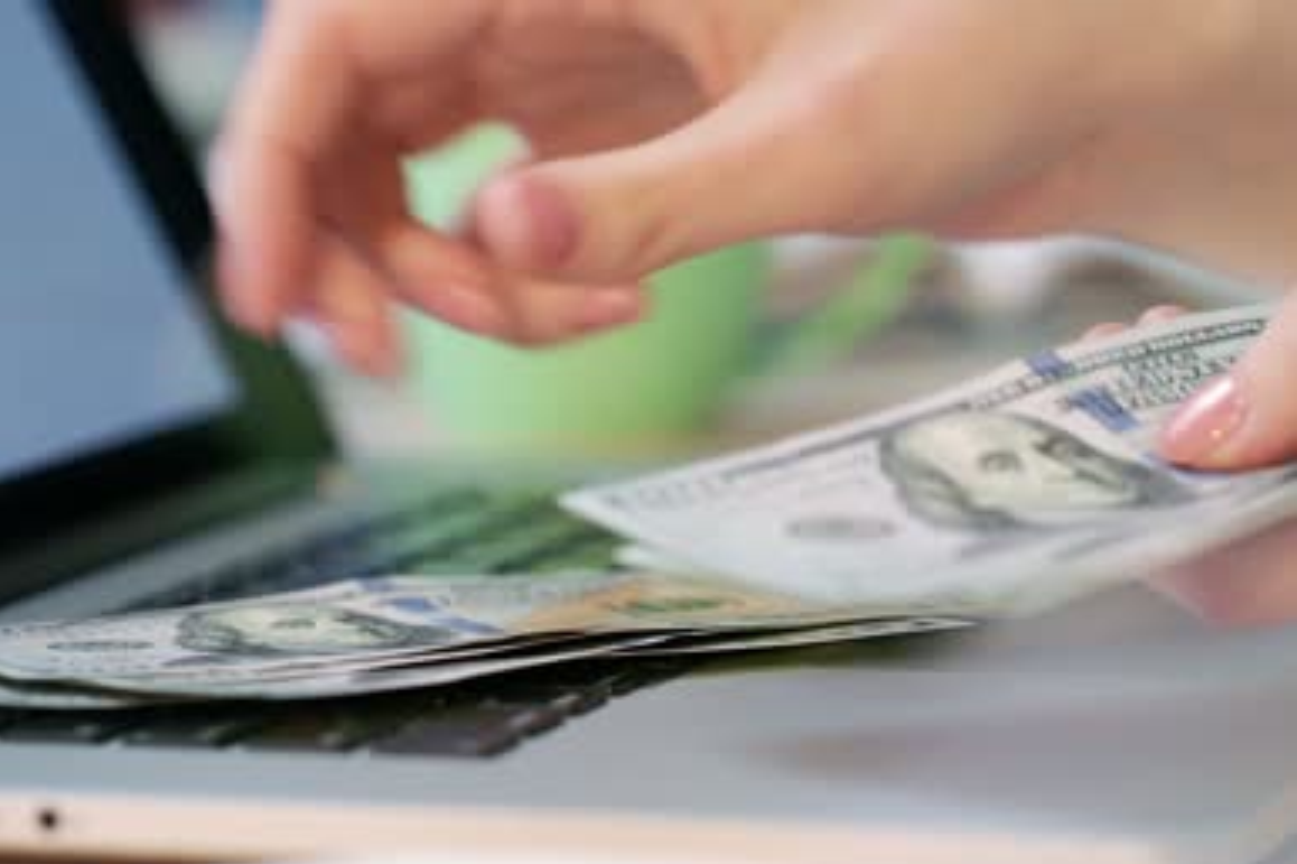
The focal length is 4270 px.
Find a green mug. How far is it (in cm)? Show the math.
Location: (630, 361)
Opposite edges: (408, 347), (892, 314)
Size in the image = √((892 − 408)² + (347 − 314)²) = 485 px
True size ≈ 10.7 cm
Distance = focal length × true size ÷ size in the image = 4270 × 10.7 ÷ 485 = 94.2 cm
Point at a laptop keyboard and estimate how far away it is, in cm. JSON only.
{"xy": [330, 721], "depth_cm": 57.4}
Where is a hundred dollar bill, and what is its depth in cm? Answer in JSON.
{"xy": [357, 623], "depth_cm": 62.0}
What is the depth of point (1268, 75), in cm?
67.2
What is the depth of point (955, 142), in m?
0.628
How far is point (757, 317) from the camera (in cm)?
95.4
